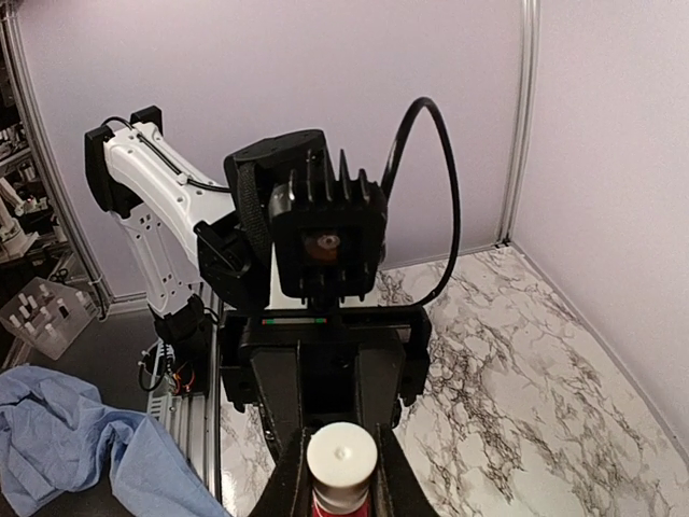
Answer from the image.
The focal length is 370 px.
Q1. Compare the spot at (438, 489) with the spot at (364, 406): which one is closer to the camera?
A1. spot at (364, 406)

Q2. Tell me the distance from the camera to the spot at (279, 292). In centimetres, please. Roughly is fine. Number only.
A2. 17

Q3. Is the spot at (98, 319) or the spot at (488, 368) the nearer one?
A3. spot at (488, 368)

Q4. How far from the camera would you say the spot at (334, 285) is (centimetres)? Roughly is fine. Number only.
A4. 14

